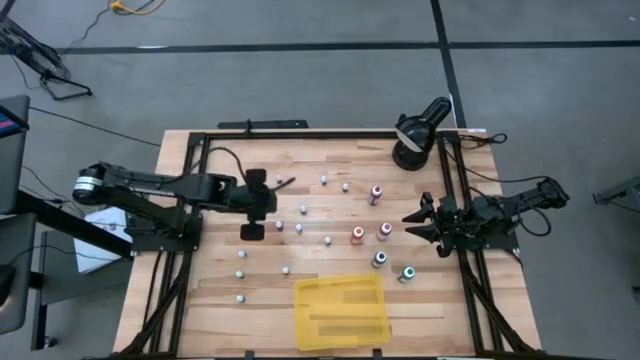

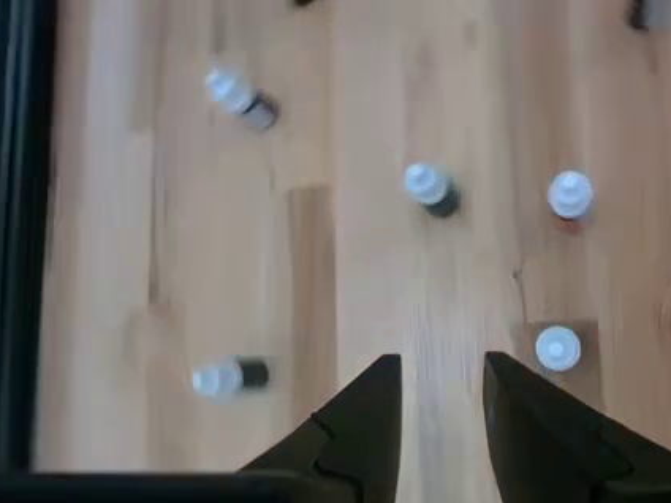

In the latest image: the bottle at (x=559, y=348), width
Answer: 1.8 centimetres
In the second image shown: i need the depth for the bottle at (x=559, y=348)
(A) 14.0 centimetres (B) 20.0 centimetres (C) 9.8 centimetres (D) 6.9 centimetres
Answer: (B)
